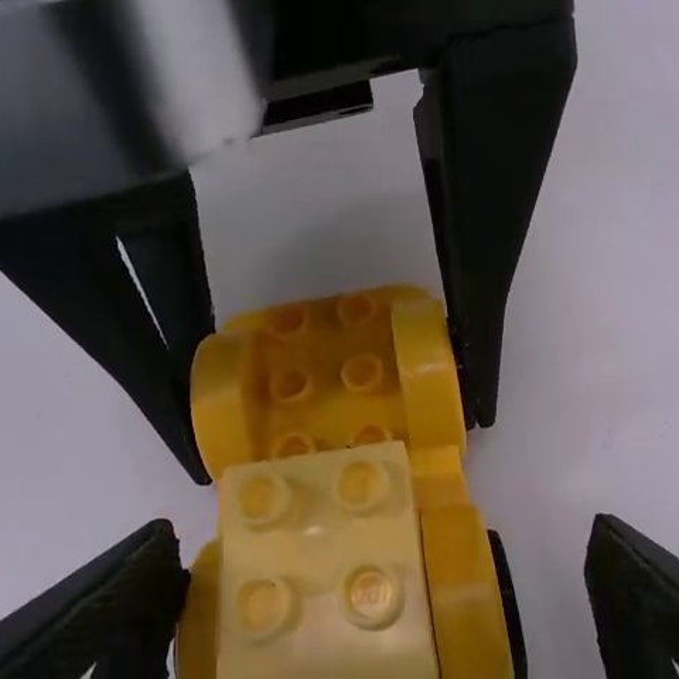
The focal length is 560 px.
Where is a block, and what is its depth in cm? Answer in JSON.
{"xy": [324, 600], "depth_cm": 8.4}
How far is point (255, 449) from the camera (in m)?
0.12
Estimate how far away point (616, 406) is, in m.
0.14
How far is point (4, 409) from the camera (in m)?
0.15
